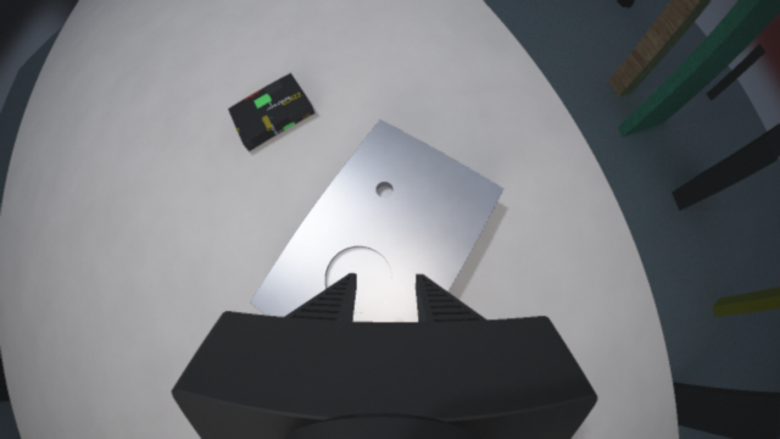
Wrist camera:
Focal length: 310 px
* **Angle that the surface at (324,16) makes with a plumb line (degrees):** 90 deg
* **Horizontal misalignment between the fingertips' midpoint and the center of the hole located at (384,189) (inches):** 3 inches
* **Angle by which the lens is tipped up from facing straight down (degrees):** 16 deg
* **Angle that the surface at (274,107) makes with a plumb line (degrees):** 90 deg
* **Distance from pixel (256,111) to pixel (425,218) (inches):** 7 inches
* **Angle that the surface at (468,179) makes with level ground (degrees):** 0 deg
